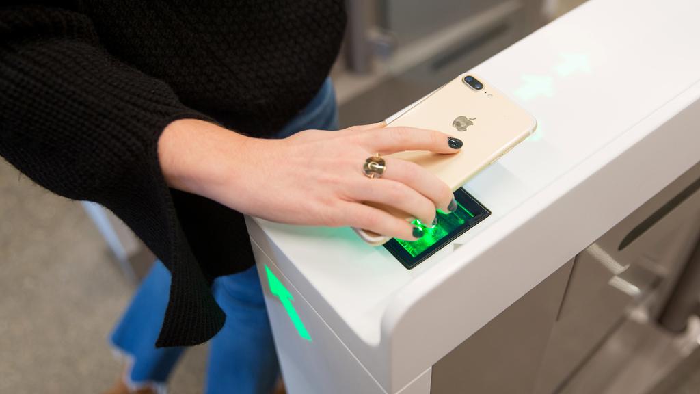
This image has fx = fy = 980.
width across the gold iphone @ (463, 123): 6.6 cm.
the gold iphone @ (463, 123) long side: 14.5 cm.
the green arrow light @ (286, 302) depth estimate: 77.9 cm.
